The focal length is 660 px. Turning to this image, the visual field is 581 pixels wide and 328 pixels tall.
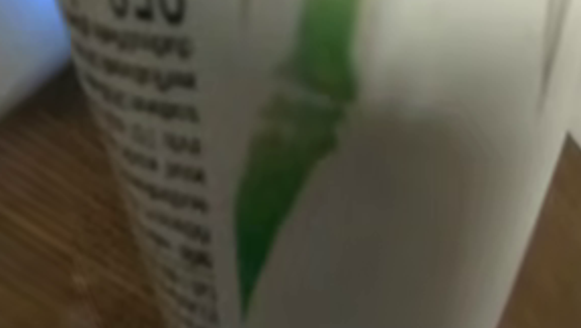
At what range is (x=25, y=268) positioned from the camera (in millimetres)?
148

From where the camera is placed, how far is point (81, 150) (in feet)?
0.518

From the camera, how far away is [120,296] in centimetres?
15.9

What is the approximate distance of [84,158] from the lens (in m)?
0.158

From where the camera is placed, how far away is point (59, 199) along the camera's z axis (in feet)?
0.505

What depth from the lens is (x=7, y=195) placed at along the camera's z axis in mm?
147

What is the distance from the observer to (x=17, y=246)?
0.484 feet

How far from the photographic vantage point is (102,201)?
159 mm

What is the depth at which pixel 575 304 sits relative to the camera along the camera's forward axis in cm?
26.9
